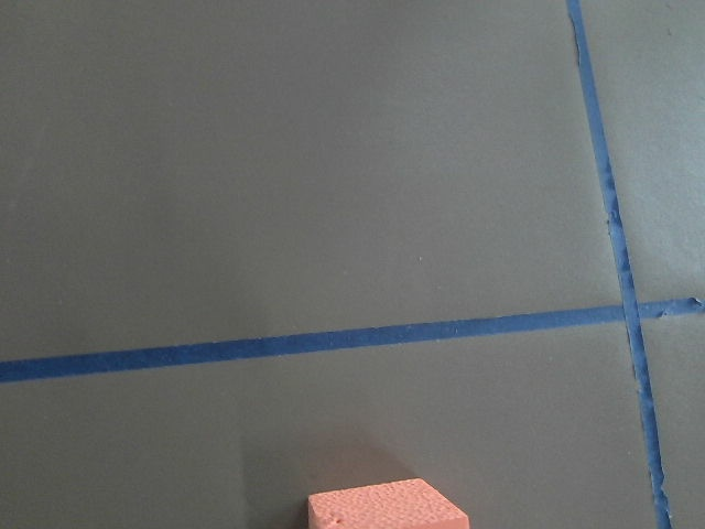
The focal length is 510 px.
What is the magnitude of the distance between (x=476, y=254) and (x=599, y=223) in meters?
0.09

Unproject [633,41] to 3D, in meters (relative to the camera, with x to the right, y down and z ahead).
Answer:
(0.204, -0.164, 0.369)

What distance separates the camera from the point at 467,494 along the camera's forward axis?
0.957ft

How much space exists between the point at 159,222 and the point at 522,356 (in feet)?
0.75

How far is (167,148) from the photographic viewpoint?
299 mm

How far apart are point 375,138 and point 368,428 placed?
0.17 m

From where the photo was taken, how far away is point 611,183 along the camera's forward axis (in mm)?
345

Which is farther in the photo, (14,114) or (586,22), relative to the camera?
(586,22)

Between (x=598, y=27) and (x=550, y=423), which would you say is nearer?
(x=550, y=423)

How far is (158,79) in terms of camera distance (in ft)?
1.00

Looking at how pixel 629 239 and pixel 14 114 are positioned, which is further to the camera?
pixel 629 239

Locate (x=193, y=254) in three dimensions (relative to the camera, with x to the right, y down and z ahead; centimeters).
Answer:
(-9.0, -0.7, 28.9)

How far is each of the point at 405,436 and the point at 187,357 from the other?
0.13 meters

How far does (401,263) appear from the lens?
308 millimetres

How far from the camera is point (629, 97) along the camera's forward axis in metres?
0.36

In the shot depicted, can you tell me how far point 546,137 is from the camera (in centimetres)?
34.3

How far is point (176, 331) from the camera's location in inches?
10.98

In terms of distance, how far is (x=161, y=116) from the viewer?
30.2 centimetres

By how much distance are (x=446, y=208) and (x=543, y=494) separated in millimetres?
179

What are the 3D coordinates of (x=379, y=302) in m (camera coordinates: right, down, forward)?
(0.016, 0.021, 0.301)

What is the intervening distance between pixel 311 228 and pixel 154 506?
171 mm
